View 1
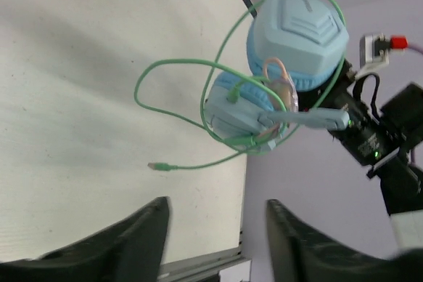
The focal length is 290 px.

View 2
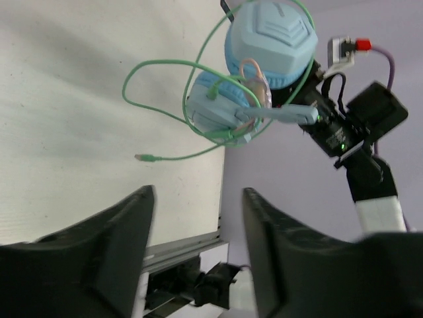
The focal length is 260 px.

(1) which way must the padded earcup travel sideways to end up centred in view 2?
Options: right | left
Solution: left
